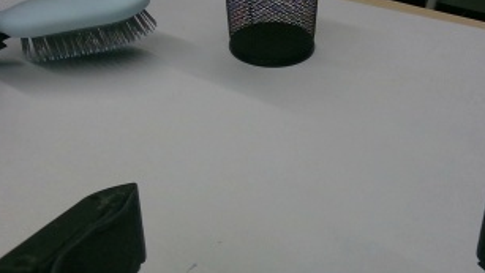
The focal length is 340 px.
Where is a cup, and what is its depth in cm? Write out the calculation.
Location: (270, 10)
Opposite edges: (229, 25), (315, 25)
Size in the image = 315 - 229 = 86 px
Real size ~ 7.5 cm
Depth = focal length * real size / size in the image = 340 * 7.5 / 86 = 29.7 cm
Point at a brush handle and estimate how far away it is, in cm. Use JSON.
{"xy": [97, 5], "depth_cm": 29.1}
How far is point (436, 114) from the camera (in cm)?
26.8
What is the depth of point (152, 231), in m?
0.189
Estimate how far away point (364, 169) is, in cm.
22.5
